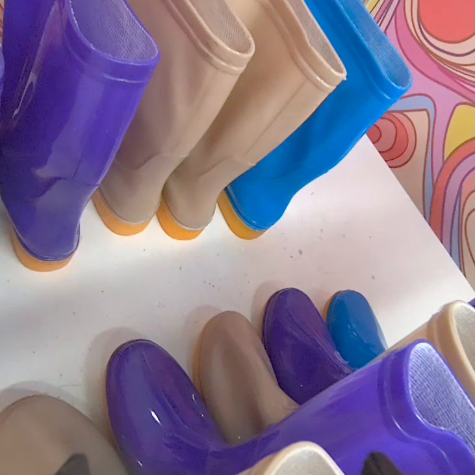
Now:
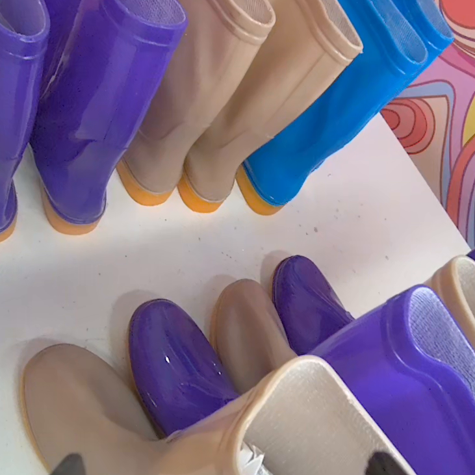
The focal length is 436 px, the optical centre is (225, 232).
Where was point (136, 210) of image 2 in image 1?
[112, 240]
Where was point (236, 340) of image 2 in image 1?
[222, 381]
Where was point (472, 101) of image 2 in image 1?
[452, 115]
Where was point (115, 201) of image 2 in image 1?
[89, 233]
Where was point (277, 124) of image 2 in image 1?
[258, 151]
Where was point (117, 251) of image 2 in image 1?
[92, 287]
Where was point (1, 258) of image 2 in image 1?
out of view
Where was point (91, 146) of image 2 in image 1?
[60, 183]
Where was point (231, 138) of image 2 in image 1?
[210, 165]
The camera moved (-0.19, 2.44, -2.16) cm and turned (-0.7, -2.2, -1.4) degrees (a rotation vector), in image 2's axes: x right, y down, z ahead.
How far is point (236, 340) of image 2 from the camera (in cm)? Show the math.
In image 1: (222, 381)
Lens distortion: small, but non-square pixels can throw off triangulation
Estimated depth ≈ 45.0 cm
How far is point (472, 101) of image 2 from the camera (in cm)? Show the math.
In image 1: (452, 115)
Lens distortion: small, but non-square pixels can throw off triangulation
Estimated depth ≈ 77.9 cm
